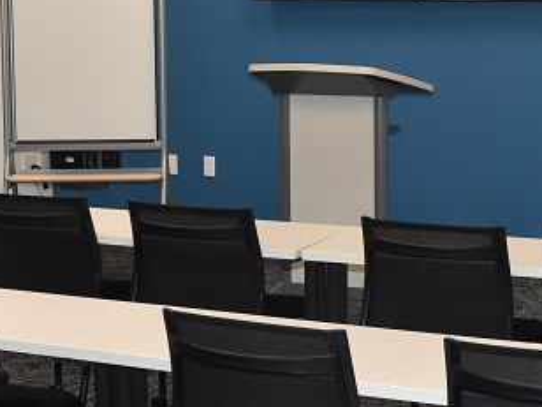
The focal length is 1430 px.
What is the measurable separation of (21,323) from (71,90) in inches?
173

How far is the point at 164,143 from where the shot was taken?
8.04m

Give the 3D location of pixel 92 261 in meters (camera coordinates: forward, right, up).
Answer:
(4.77, -0.59, -0.19)

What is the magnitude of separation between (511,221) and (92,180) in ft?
7.50

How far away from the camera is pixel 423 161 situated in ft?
26.3

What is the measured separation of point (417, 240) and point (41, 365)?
2.36 m

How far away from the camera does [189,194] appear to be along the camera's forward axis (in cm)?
865

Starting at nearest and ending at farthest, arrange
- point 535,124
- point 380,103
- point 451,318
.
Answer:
point 451,318 → point 380,103 → point 535,124

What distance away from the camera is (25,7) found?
805cm

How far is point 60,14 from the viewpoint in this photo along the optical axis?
26.3 ft

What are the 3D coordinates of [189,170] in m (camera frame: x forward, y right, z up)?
(8.62, -0.49, 0.20)

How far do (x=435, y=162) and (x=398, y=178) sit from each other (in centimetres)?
24

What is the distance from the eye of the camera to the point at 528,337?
4542mm

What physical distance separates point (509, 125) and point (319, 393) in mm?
4814

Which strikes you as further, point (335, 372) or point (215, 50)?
point (215, 50)

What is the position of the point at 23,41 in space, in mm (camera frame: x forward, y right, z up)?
(8081, -1383, 909)

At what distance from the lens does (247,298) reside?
4528mm

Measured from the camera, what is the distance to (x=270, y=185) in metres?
8.40

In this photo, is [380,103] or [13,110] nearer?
[380,103]

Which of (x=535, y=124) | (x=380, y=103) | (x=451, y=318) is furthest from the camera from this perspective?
(x=535, y=124)

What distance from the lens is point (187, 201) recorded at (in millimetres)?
8628

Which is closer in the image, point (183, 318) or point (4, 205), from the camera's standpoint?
point (183, 318)

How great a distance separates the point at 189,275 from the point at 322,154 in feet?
5.54
